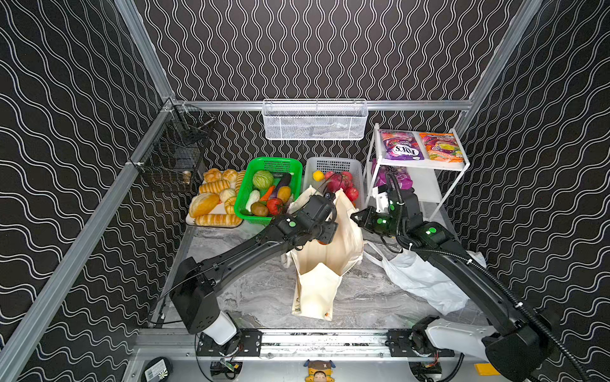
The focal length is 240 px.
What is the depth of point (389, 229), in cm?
62.0
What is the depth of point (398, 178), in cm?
91.1
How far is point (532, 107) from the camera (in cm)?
70.1
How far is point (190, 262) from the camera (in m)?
0.447
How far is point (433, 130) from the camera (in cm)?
105.9
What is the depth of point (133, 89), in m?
0.759
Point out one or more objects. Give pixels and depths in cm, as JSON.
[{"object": "purple Fox's candy bag", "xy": [397, 145], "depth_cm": 80.6}, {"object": "black wire rack", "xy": [173, 162], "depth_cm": 94.0}, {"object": "green cabbage", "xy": [261, 179], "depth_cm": 110.1}, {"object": "purple eggplant", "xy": [285, 177], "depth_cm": 117.5}, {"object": "braided bread", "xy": [212, 187], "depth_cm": 113.0}, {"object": "orange candy bag", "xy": [441, 147], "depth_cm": 81.0}]
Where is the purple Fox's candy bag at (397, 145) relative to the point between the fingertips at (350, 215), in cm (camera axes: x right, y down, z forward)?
16.9, -23.6, 4.6
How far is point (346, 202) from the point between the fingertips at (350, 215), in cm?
5.1
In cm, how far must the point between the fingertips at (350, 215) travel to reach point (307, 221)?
22.1
